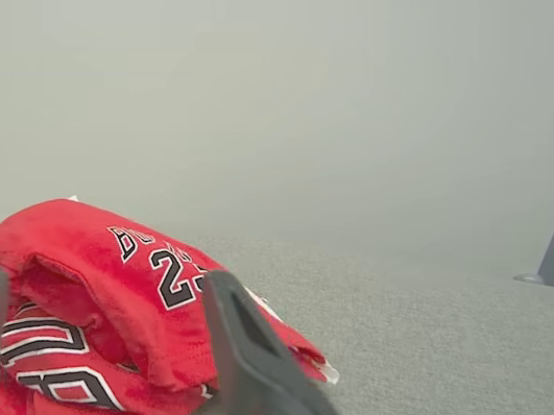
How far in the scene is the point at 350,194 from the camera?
2.638 feet

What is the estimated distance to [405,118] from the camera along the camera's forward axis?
0.758 metres

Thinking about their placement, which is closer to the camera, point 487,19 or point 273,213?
point 487,19

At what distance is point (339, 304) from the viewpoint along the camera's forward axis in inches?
15.92

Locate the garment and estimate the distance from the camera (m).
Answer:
(100, 325), 0.234 m

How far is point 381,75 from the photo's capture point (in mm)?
743

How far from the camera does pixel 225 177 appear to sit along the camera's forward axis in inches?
32.38

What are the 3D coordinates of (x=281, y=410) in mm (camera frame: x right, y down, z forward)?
(1, 29, 74)

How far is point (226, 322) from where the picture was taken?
0.296 ft

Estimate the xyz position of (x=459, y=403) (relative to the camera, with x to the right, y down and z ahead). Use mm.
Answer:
(100, 111, 318)

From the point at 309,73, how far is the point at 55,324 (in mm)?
586

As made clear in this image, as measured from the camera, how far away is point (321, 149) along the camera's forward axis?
0.787 metres

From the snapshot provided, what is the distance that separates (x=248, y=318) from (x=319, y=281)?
352mm

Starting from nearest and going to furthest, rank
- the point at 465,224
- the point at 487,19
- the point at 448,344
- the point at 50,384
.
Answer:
the point at 50,384
the point at 448,344
the point at 487,19
the point at 465,224

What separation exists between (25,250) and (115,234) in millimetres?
52

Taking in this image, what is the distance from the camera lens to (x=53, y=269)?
22.6cm

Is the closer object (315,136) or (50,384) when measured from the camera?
(50,384)

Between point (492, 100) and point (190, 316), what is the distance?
594 mm
